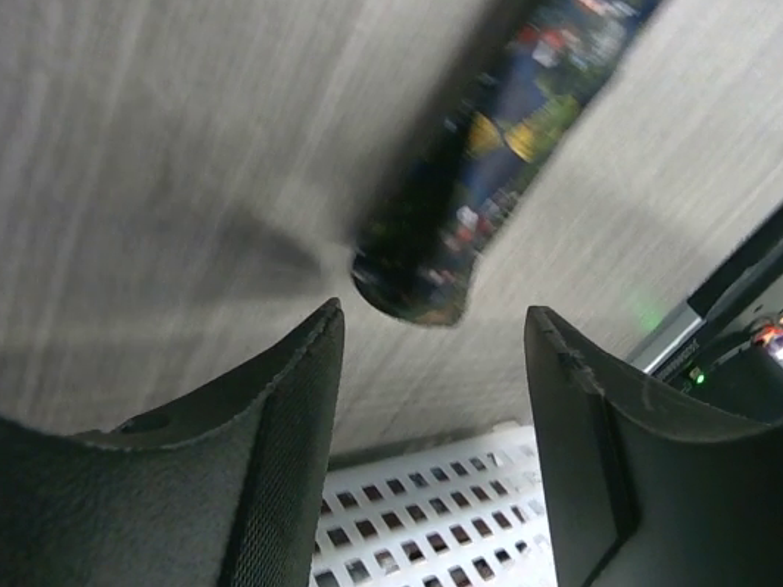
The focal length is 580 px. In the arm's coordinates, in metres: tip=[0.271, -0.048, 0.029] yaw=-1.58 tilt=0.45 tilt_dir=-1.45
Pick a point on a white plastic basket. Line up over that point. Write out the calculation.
White plastic basket: pixel (448, 515)
Spot straight below the gripper: (438, 309)
Error right in the image ≈ -0.006 m
Error up in the image ≈ -0.099 m
Image right, in the arm's axes = (cos(yaw), sin(yaw)) = (cos(-1.58), sin(-1.58)) = (-0.009, -1.000)
Image up, in the arm's axes = (-sin(yaw), cos(yaw)) = (1.000, -0.009)
Move = error right × image right + error up × image up = -0.006 × (-0.009, -1.000) + (-0.099) × (1.000, -0.009) = (-0.099, 0.007) m
New position = tip + move = (0.271, -0.048) + (-0.099, 0.007) = (0.172, -0.041) m
Length of the move = √((-0.099)² + 0.007²) = 0.099 m
Already lined up (within 0.02 m)? 0.099 ≥ 0.02, so no
